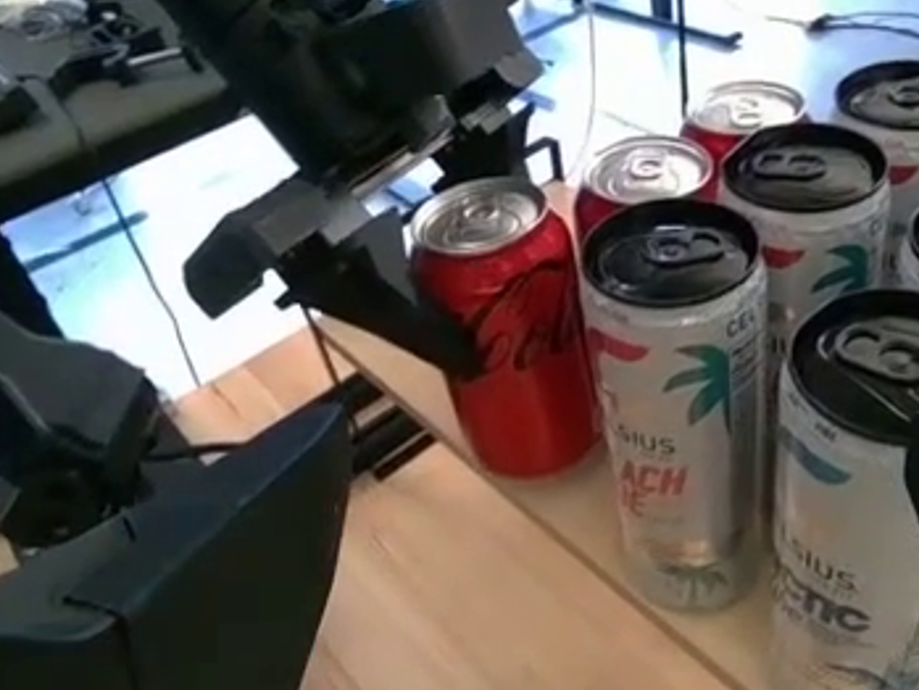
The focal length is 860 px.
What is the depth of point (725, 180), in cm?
28.3
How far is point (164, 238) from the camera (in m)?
2.608
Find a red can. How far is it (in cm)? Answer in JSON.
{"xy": [491, 240], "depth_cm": 32.8}
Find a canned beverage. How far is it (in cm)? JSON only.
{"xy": [672, 272], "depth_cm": 25.4}
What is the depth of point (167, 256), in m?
2.522
